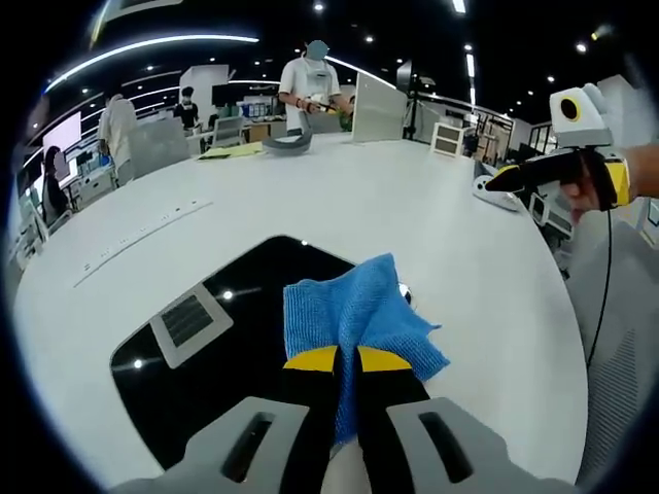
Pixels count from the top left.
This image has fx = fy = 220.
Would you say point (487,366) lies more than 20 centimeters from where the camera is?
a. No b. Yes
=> a
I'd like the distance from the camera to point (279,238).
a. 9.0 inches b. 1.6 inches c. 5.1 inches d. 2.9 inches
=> a
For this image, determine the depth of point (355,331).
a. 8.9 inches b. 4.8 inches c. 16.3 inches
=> b
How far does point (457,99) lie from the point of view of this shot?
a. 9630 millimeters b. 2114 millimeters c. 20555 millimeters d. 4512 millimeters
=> d
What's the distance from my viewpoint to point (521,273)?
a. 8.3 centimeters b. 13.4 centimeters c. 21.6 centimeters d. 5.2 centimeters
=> c
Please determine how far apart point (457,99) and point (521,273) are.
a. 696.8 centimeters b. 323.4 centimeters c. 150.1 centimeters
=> a
